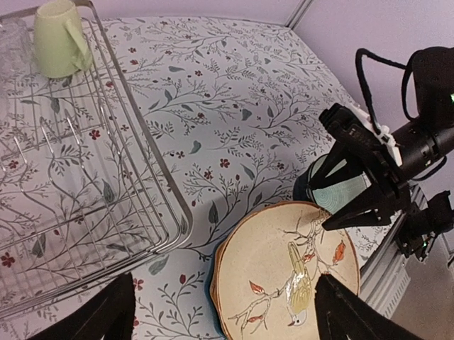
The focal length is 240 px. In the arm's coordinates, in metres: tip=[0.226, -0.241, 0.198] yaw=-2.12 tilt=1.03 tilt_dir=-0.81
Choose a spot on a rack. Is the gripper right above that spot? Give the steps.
Rack: pixel (93, 205)
Going straight down, the gripper lands at: (160, 290)
Gap right in the picture ≈ -0.093 m
Gap up in the picture ≈ 0.090 m
Picture right, in the arm's axes = (cos(yaw), sin(yaw)) = (cos(-2.12), sin(-2.12)) = (-0.522, -0.853)
Picture up, in the arm's axes = (-sin(yaw), cos(yaw)) = (0.853, -0.522)
Move = gap right × picture right + gap up × picture up = -0.093 × (-0.522, -0.853) + 0.090 × (0.853, -0.522) = (0.125, 0.032) m
Goal = tip + move = (0.226, -0.241) + (0.125, 0.032) = (0.351, -0.209) m
Distance to move = √(0.125² + 0.032²) = 0.129 m
Lined up (within 0.02 m)? 0.129 ≥ 0.02, so no
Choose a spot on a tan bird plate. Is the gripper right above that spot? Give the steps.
Tan bird plate: pixel (272, 261)
Going straight down, the gripper lands at: (160, 290)
Gap right in the picture ≈ 0.115 m
Gap up in the picture ≈ 0.035 m
Picture right, in the arm's axes = (cos(yaw), sin(yaw)) = (cos(-2.12), sin(-2.12)) = (-0.522, -0.853)
Picture up, in the arm's axes = (-sin(yaw), cos(yaw)) = (0.853, -0.522)
Move = gap right × picture right + gap up × picture up = 0.115 × (-0.522, -0.853) + 0.035 × (0.853, -0.522) = (-0.030, -0.116) m
Goal = tip + move = (0.226, -0.241) + (-0.030, -0.116) = (0.196, -0.357) m
Distance to move = √((-0.030)² + (-0.116)²) = 0.120 m
Lined up (within 0.02 m)? 0.120 ≥ 0.02, so no
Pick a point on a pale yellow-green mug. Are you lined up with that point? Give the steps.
Pale yellow-green mug: pixel (62, 51)
Going straight down, the gripper lands at: (160, 290)
Gap right in the picture ≈ -0.196 m
Gap up in the picture ≈ 0.267 m
Picture right, in the arm's axes = (cos(yaw), sin(yaw)) = (cos(-2.12), sin(-2.12)) = (-0.522, -0.853)
Picture up, in the arm's axes = (-sin(yaw), cos(yaw)) = (0.853, -0.522)
Move = gap right × picture right + gap up × picture up = -0.196 × (-0.522, -0.853) + 0.267 × (0.853, -0.522) = (0.330, 0.028) m
Goal = tip + move = (0.226, -0.241) + (0.330, 0.028) = (0.556, -0.213) m
Distance to move = √(0.330² + 0.028²) = 0.331 m
Lined up (within 0.02 m)? 0.331 ≥ 0.02, so no
